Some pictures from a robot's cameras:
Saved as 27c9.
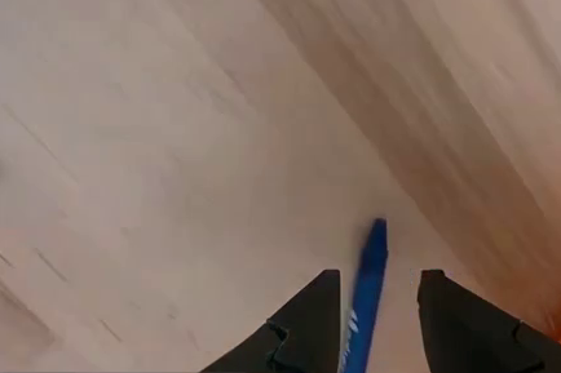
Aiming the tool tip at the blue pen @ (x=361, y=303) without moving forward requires 6 mm to the left and 13 mm down.
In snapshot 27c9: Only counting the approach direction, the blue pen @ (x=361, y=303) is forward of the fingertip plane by 12 mm.
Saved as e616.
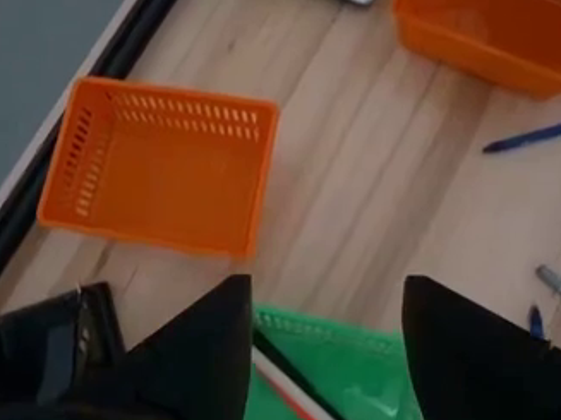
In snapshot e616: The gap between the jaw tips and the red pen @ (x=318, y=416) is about 290 mm.
